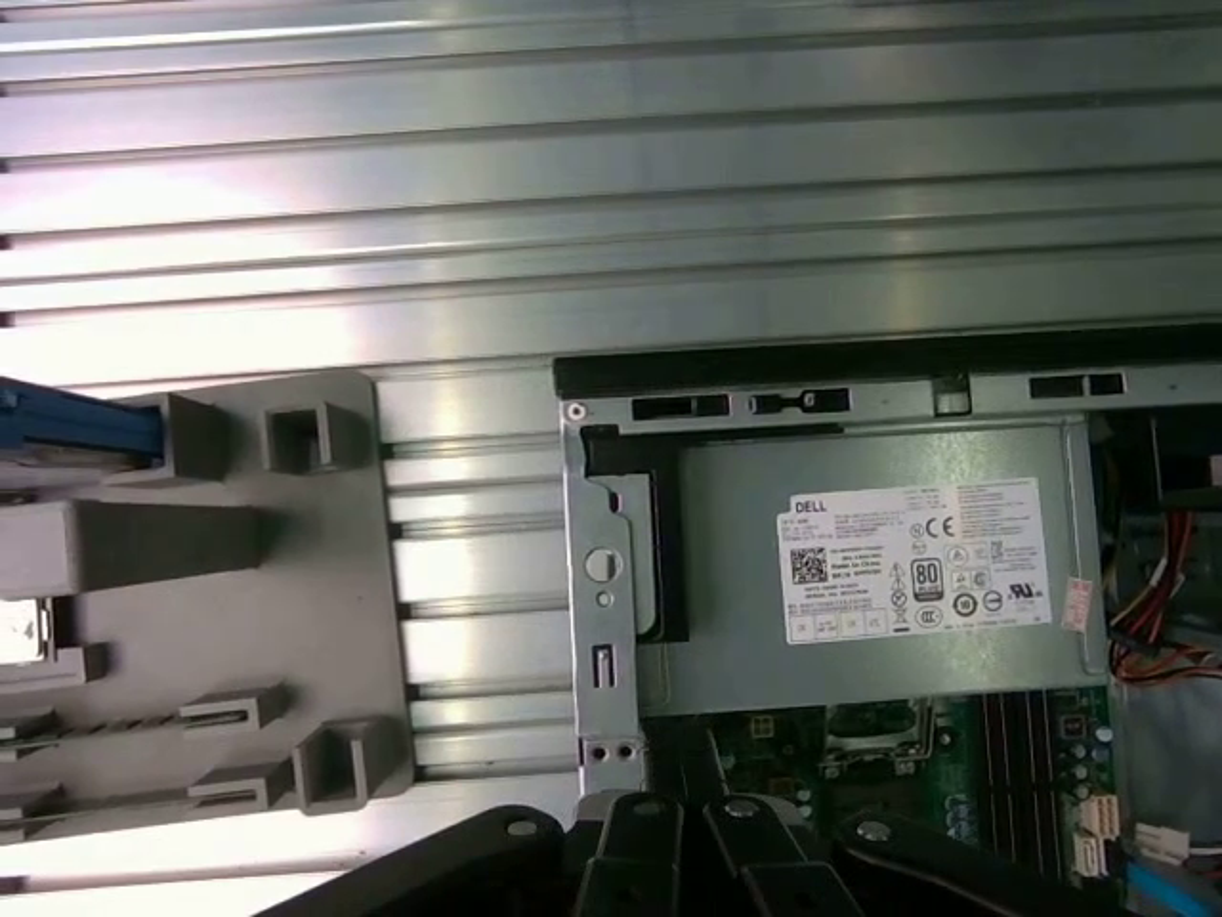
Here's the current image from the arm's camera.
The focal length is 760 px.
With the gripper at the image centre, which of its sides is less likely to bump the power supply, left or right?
Left.
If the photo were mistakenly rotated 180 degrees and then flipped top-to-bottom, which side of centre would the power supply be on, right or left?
Left.
